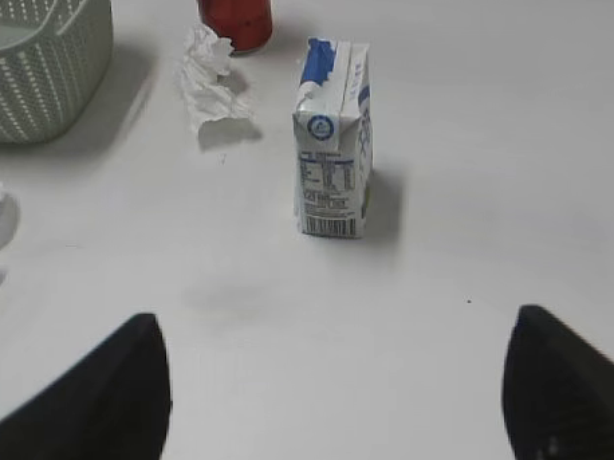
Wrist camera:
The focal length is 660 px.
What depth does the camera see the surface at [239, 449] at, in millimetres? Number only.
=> 328
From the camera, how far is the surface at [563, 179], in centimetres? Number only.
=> 42.0
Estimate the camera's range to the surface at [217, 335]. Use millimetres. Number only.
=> 367
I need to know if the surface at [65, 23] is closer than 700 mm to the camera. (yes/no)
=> Yes
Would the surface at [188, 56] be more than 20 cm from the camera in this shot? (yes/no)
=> Yes
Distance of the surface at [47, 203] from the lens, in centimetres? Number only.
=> 43.4
